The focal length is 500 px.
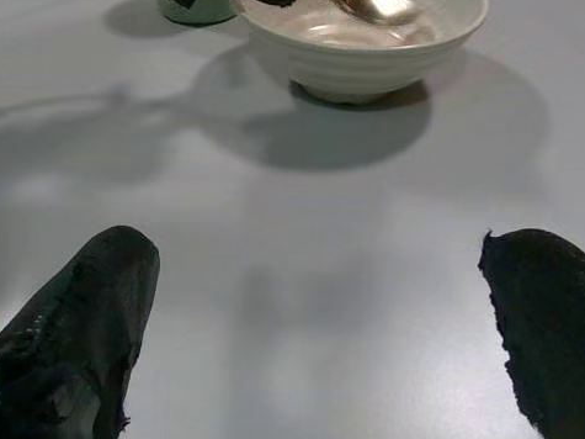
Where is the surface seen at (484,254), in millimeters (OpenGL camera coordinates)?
(39, -7, -103)

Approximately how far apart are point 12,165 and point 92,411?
0.267 meters

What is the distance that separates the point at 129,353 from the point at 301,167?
0.210 m

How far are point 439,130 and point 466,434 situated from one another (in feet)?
0.593

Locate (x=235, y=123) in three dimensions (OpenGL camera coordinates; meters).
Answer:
(-0.036, 0.060, -0.313)

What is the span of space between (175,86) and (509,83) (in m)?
0.228

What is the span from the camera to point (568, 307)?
7.3 centimetres

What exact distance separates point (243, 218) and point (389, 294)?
0.274ft

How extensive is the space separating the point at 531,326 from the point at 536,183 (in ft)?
0.709

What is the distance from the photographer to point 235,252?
0.243 metres

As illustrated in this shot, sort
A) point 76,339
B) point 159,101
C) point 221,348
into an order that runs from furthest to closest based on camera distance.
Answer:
point 159,101
point 221,348
point 76,339

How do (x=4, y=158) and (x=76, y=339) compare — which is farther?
(x=4, y=158)

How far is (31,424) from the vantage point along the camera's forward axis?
59 millimetres

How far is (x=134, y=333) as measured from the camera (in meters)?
0.087

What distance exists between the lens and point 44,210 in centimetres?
26.6

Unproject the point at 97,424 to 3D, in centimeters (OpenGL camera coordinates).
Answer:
(-2.7, -2.8, -7.0)

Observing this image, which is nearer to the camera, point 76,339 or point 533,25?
point 76,339

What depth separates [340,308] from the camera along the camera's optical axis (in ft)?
0.724

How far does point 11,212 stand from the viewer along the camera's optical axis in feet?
0.868

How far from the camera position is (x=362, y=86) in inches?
11.46

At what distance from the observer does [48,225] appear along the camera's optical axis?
0.848ft

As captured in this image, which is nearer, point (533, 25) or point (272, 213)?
point (272, 213)

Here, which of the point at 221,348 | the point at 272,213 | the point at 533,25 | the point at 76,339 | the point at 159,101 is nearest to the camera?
the point at 76,339
